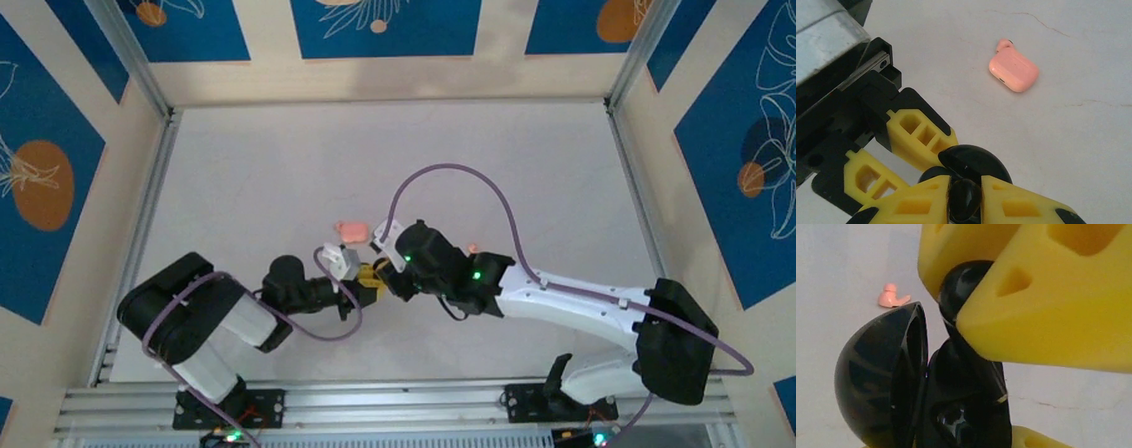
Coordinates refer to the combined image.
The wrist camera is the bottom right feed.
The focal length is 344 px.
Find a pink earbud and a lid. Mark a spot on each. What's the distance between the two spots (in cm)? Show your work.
Pink earbud: pixel (891, 295), depth ≈ 30.5 cm
Lid: pixel (878, 381), depth ≈ 6.8 cm
Difference across the image ≈ 5.6 cm
Depth difference = 30.5 - 6.8 = 23.7 cm
Total distance = √(difference across the image² + depth difference²) = √(5.6² + 23.7²) = 24.4 cm
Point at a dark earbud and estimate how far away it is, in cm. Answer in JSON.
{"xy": [968, 289], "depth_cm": 6.3}
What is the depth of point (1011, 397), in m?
0.25
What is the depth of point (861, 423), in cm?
6.8
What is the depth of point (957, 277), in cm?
6.4
